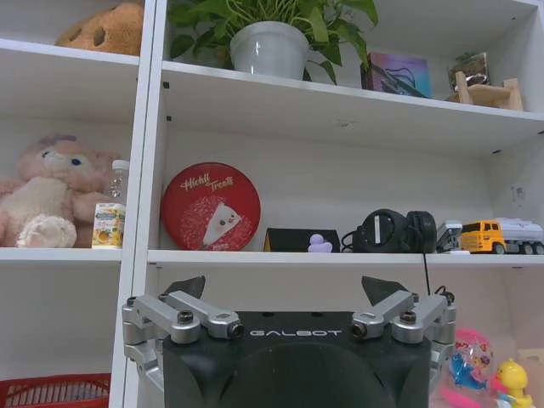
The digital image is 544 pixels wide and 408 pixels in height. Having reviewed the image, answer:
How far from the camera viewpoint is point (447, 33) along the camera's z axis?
3.196 ft

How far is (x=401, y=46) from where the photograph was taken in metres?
1.028

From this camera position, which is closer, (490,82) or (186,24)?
(186,24)

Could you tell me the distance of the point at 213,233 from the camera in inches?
28.12

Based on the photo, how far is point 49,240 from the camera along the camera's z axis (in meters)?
0.523

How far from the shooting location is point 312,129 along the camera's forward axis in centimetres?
83.4

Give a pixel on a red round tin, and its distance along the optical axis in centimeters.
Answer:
[211, 207], 72.7 centimeters

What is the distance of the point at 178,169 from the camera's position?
31.68 inches

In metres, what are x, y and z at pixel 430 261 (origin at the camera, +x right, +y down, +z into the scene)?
(0.312, 0.107, 0.635)

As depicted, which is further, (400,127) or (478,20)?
(478,20)

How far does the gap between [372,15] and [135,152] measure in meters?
0.588

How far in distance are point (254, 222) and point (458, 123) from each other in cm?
55.5

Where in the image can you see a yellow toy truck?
(492, 235)

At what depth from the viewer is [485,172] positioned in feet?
3.362

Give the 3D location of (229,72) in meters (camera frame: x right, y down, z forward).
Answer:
(-0.072, -0.253, 0.630)

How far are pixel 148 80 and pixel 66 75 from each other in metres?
0.164

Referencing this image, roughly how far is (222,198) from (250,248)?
146 mm

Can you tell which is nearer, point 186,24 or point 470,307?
point 186,24

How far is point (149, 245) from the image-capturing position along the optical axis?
544mm
